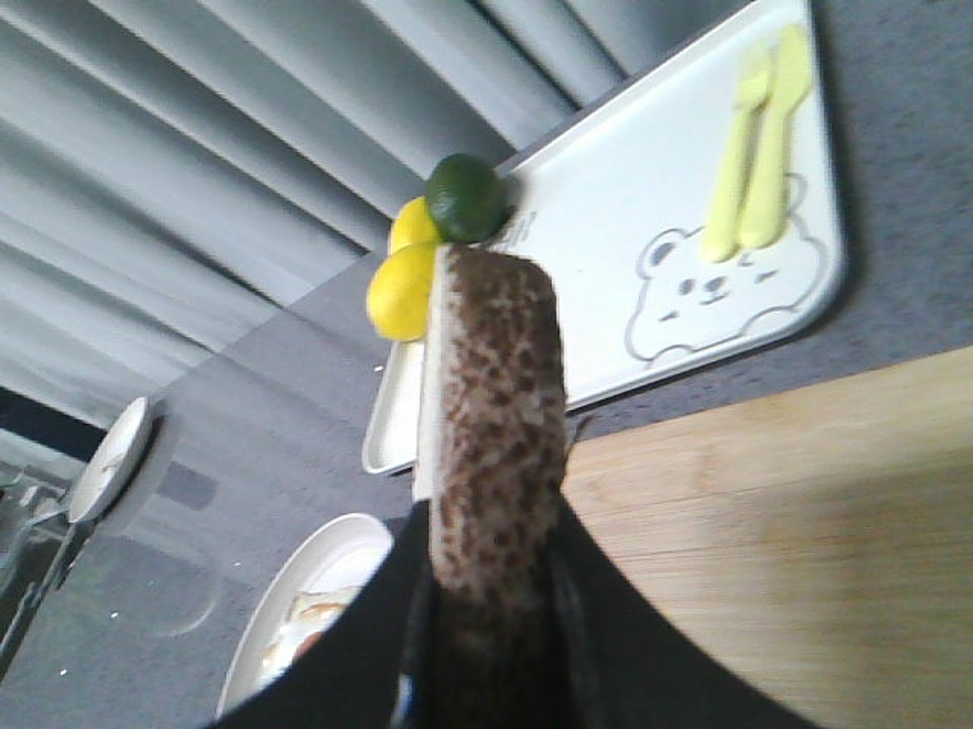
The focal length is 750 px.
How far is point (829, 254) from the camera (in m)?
0.336
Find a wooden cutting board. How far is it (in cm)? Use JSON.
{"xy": [792, 524], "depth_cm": 27.2}
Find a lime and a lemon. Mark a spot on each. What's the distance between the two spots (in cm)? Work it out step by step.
Lime: pixel (464, 189), depth ~ 59.0 cm
Lemon: pixel (397, 302), depth ~ 58.6 cm
Offset across the image ~ 10.4 cm
Depth offset = 59.0 - 58.6 = 0.4 cm
Straight-line distance = sqrt(offset across the image**2 + depth offset**2) = sqrt(10.4**2 + 0.4**2) = 10.4 cm
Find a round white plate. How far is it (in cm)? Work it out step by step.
Position in the image: (110, 470)
Edge pixels: (76, 521), (148, 407)
Size in pixels = sqrt((148 - 76)**2 + (521 - 407)**2) = 135 px
Real size ~ 20.5 cm
Depth = focal length * real size / size in pixels = 750 * 20.5 / 135 = 113.9 cm
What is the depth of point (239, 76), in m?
0.699
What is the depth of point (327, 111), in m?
0.732
